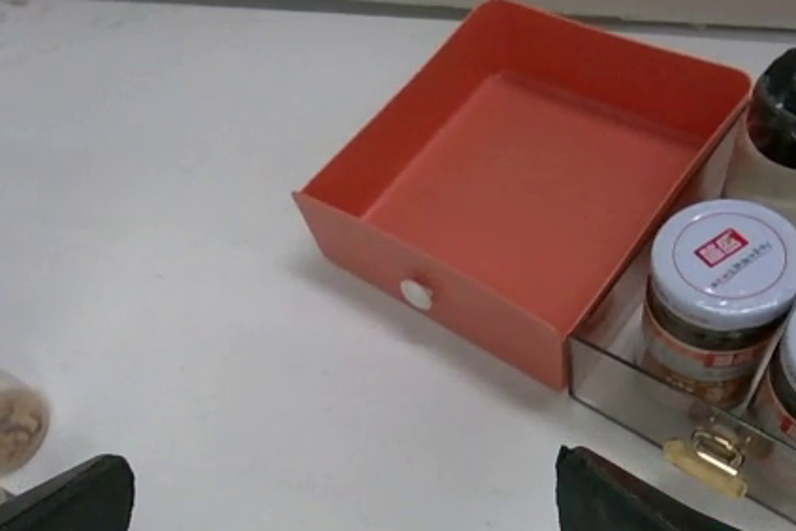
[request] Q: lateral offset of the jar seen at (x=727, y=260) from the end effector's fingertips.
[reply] That's 15.7 centimetres to the right.
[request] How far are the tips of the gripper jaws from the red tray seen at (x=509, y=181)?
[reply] Around 37.1 centimetres, I'd say.
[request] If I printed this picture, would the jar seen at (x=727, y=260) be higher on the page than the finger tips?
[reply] Yes.
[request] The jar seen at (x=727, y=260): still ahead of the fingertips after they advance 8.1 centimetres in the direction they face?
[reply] Yes
